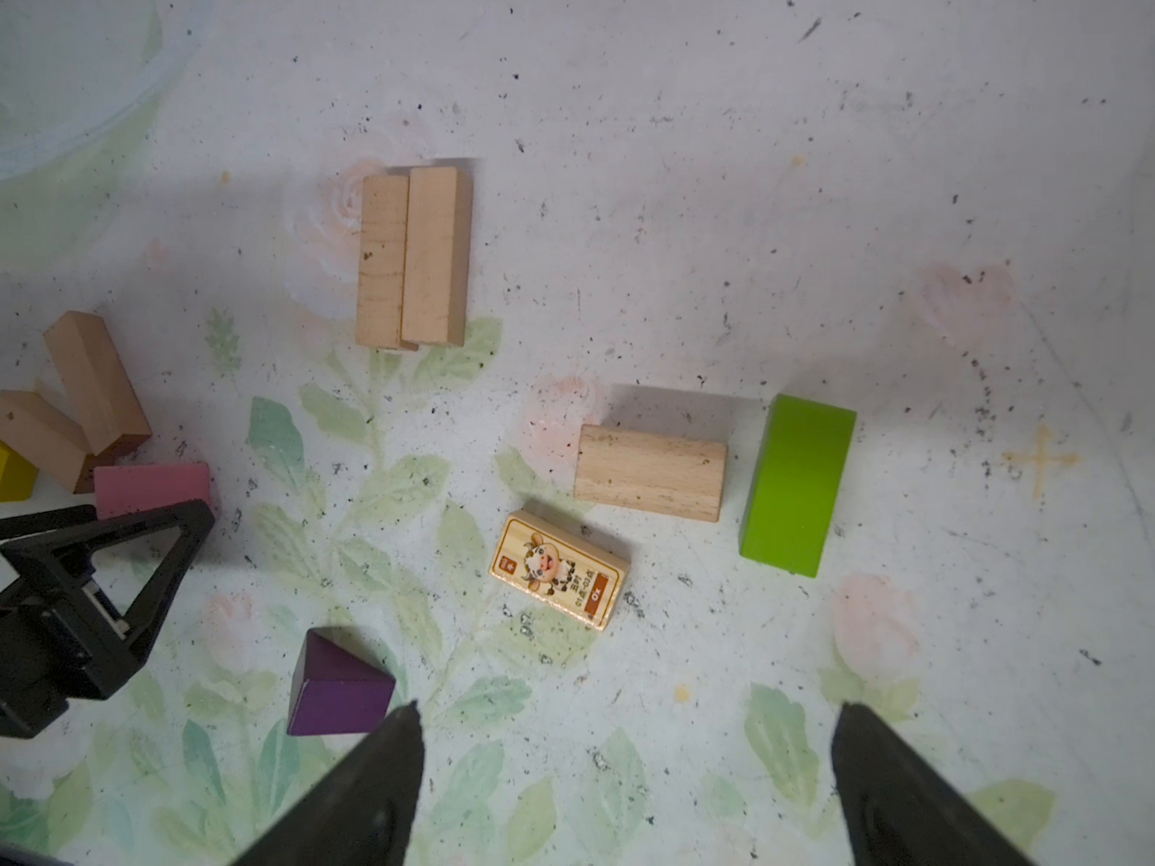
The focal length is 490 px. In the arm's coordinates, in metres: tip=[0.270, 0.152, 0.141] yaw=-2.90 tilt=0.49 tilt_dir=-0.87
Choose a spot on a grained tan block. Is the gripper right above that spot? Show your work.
Grained tan block: at (640, 471)
Going straight down, the gripper lands at: (690, 561)
Error right in the image ≈ -0.017 m
Error up in the image ≈ 0.040 m
Image right, in the arm's axes = (cos(yaw), sin(yaw)) = (cos(-2.90), sin(-2.90)) = (-0.971, -0.239)
Image up, in the arm's axes = (-sin(yaw), cos(yaw)) = (0.239, -0.971)
Move = error right · image right + error up · image up = -0.017 · (-0.971, -0.239) + 0.040 · (0.239, -0.971) = (0.026, -0.035) m
New position = tip + move = (0.270, 0.152) + (0.026, -0.035) = (0.296, 0.117) m
Distance to move = √(0.026² + (-0.035)²) = 0.044 m
Lined up (within 0.02 m)? 0.044 ≥ 0.02, so no
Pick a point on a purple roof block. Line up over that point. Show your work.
Purple roof block: at (342, 690)
Going straight down, the gripper lands at: (690, 561)
Error right in the image ≈ -0.167 m
Error up in the image ≈ -0.062 m
Image right, in the arm's axes = (cos(yaw), sin(yaw)) = (cos(-2.90), sin(-2.90)) = (-0.971, -0.239)
Image up, in the arm's axes = (-sin(yaw), cos(yaw)) = (0.239, -0.971)
Move = error right · image right + error up · image up = -0.167 · (-0.971, -0.239) + (-0.062) · (0.239, -0.971) = (0.147, 0.100) m
New position = tip + move = (0.270, 0.152) + (0.147, 0.100) = (0.417, 0.252) m
Distance to move = √(0.147² + 0.100²) = 0.178 m
Already lined up (within 0.02 m)? 0.178 ≥ 0.02, so no
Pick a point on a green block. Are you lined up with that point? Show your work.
Green block: at (811, 428)
Going straight down, the gripper lands at: (690, 561)
Error right in the image ≈ 0.048 m
Error up in the image ≈ 0.055 m
Image right, in the arm's axes = (cos(yaw), sin(yaw)) = (cos(-2.90), sin(-2.90)) = (-0.971, -0.239)
Image up, in the arm's axes = (-sin(yaw), cos(yaw)) = (0.239, -0.971)
Move = error right · image right + error up · image up = 0.048 · (-0.971, -0.239) + 0.055 · (0.239, -0.971) = (-0.033, -0.065) m
New position = tip + move = (0.270, 0.152) + (-0.033, -0.065) = (0.237, 0.087) m
Distance to move = √((-0.033)² + (-0.065)²) = 0.073 m
Lined up (within 0.02 m)? 0.073 ≥ 0.02, so no
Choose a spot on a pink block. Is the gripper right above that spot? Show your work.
Pink block: at (132, 489)
Going straight down, the gripper lands at: (690, 561)
Error right in the image ≈ -0.302 m
Error up in the image ≈ 0.028 m
Image right, in the arm's axes = (cos(yaw), sin(yaw)) = (cos(-2.90), sin(-2.90)) = (-0.971, -0.239)
Image up, in the arm's axes = (-sin(yaw), cos(yaw)) = (0.239, -0.971)
Move = error right · image right + error up · image up = -0.302 · (-0.971, -0.239) + 0.028 · (0.239, -0.971) = (0.300, 0.045) m
New position = tip + move = (0.270, 0.152) + (0.300, 0.045) = (0.570, 0.197) m
Distance to move = √(0.300² + 0.045²) = 0.303 m
Lined up (within 0.02 m)? 0.303 ≥ 0.02, so no
